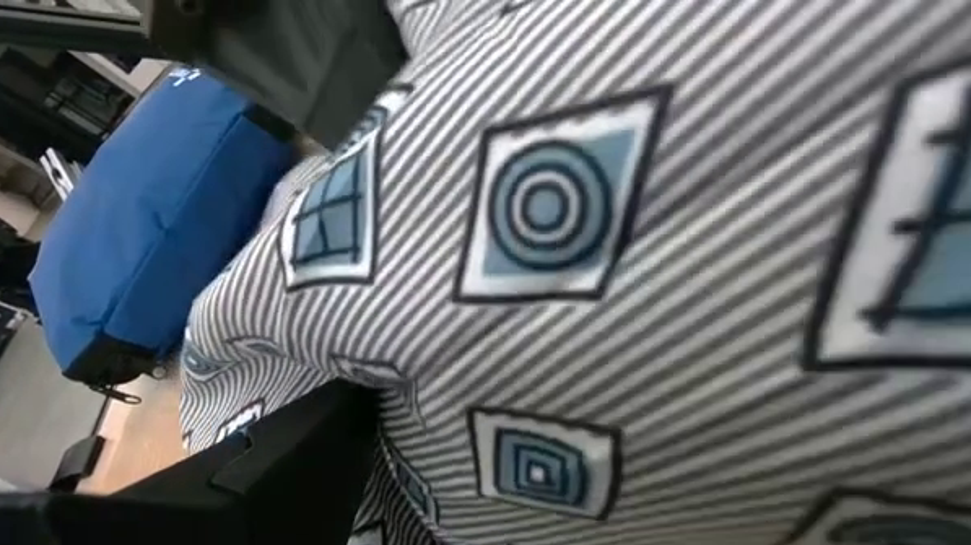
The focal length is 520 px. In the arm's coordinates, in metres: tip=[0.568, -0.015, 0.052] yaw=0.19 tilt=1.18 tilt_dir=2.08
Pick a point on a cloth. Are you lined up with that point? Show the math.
Cloth: at (631, 244)
Where the gripper would land if lowered vertically: (530, 383)
Offset right in the picture ~ 0.038 m
Offset up in the picture ~ -0.014 m (measured parallel to the ground, though from here the point appears above the landing spot)
Picture right, in the arm's axes = (cos(yaw), sin(yaw)) = (cos(0.19), sin(0.19)) = (0.982, 0.189)
Picture up, in the arm's axes = (-sin(yaw), cos(yaw)) = (-0.189, 0.982)
Move = offset right * picture right + offset up * picture up = 0.038 * (0.982, 0.189) + (-0.014) * (-0.189, 0.982) = (0.040, -0.007) m
Target = tip + move = (0.568, -0.015) + (0.040, -0.007) = (0.608, -0.022) m
Distance to move = sqrt(0.040**2 + (-0.007)**2) = 0.041 m
Lined up (within 0.02 m)? 0.041 >= 0.02, so no
